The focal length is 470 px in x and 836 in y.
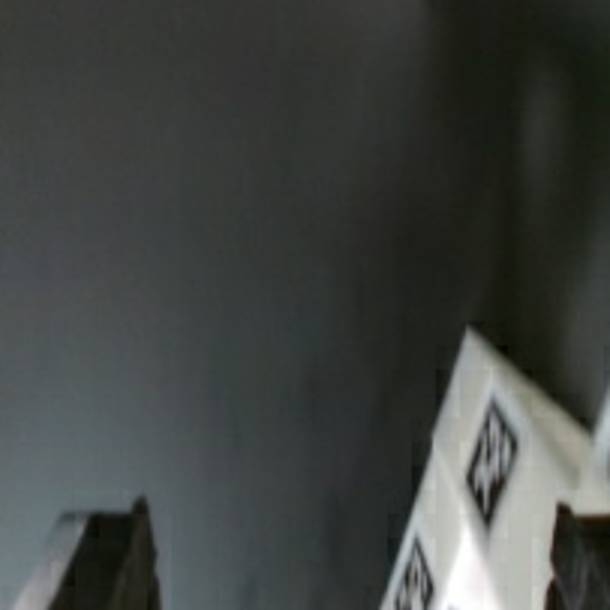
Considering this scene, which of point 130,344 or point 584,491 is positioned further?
point 130,344

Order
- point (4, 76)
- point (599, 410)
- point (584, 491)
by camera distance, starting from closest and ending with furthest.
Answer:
point (584, 491)
point (4, 76)
point (599, 410)

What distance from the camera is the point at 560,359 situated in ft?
0.65

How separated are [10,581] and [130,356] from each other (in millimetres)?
73

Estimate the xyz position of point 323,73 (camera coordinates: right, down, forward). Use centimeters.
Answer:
(0.7, -4.7, 17.1)

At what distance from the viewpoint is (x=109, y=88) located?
16.6 centimetres

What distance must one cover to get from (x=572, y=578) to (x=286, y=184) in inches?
4.85

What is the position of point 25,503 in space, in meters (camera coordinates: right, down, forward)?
(-0.108, 0.043, 0.188)

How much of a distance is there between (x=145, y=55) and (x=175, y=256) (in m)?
0.04

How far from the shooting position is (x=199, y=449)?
191 millimetres

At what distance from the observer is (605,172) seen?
0.19 metres

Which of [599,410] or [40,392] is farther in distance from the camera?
[599,410]

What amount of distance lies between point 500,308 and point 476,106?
1.88 inches

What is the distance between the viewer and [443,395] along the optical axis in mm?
196

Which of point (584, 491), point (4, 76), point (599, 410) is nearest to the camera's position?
point (584, 491)

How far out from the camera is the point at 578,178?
18.6cm

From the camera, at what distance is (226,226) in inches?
6.98

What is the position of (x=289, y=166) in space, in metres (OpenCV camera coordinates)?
(-0.006, -0.029, 0.176)

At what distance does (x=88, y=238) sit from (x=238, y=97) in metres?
0.06

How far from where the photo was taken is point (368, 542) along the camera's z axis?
20.5cm

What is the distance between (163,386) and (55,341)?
0.129 ft

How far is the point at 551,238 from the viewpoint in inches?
7.44

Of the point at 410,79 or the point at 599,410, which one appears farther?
the point at 599,410
